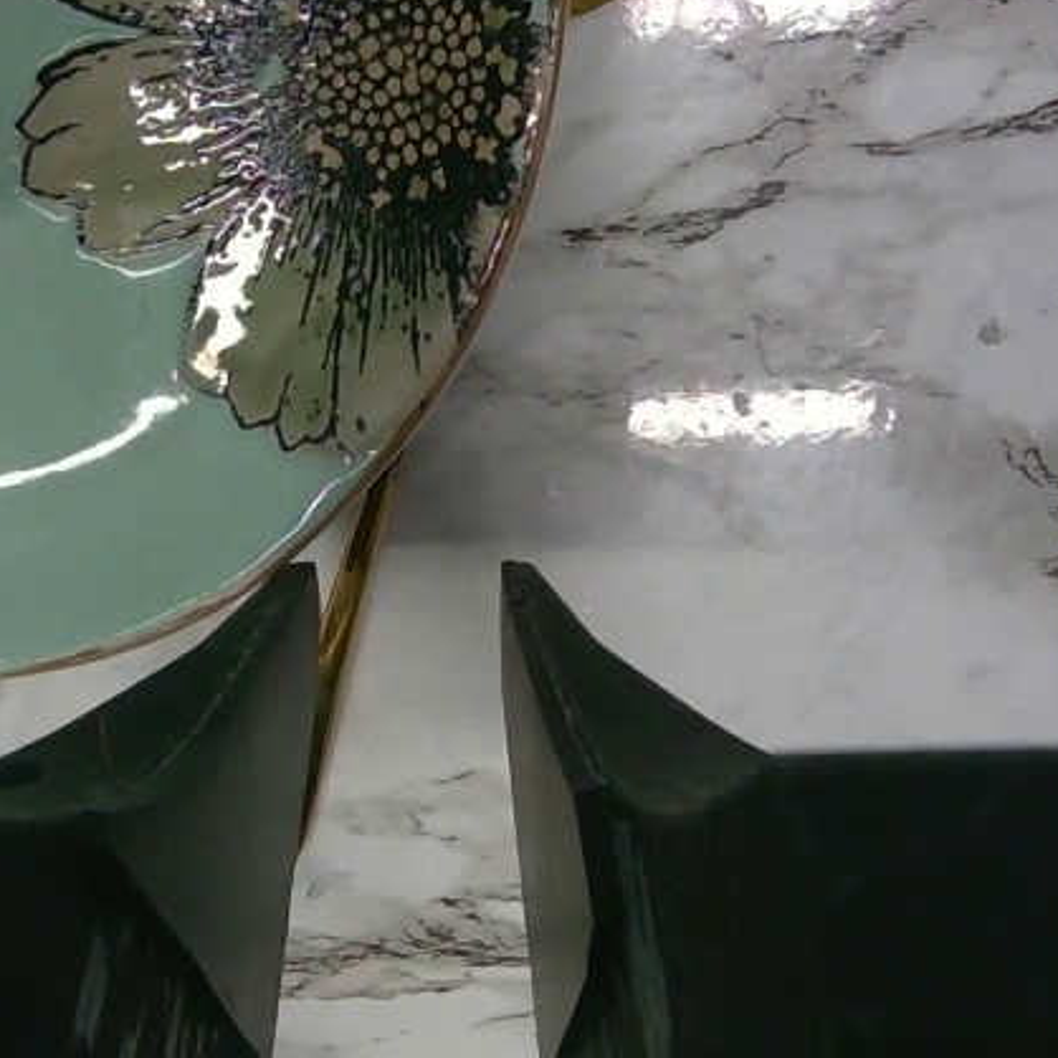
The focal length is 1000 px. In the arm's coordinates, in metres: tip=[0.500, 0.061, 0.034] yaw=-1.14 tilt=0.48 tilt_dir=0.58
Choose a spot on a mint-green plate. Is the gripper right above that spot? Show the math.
Mint-green plate: pixel (99, 249)
Where the gripper would land: (416, 543)
Gap right in the picture ~ -0.040 m
Gap up in the picture ~ 0.050 m
Picture right, in the arm's axes = (cos(yaw), sin(yaw)) = (cos(-1.14), sin(-1.14)) = (0.418, -0.909)
Picture up, in the arm's axes = (-sin(yaw), cos(yaw)) = (0.909, 0.418)
Move = gap right * picture right + gap up * picture up = -0.040 * (0.418, -0.909) + 0.050 * (0.909, 0.418) = (0.029, 0.057) m
New position = tip + move = (0.500, 0.061) + (0.029, 0.057) = (0.529, 0.118) m
Distance to move = sqrt(0.029**2 + 0.057**2) = 0.064 m
Lined up (within 0.02 m)? 0.064 >= 0.02, so no
